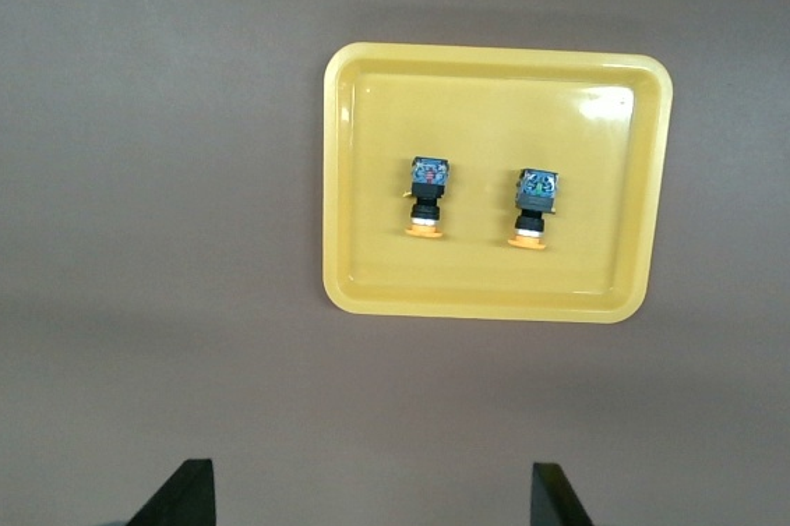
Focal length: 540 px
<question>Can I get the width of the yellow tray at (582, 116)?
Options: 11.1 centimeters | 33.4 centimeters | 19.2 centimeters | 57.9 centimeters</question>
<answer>33.4 centimeters</answer>
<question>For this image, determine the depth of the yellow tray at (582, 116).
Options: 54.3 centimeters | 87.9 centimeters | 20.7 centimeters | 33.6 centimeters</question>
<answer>54.3 centimeters</answer>
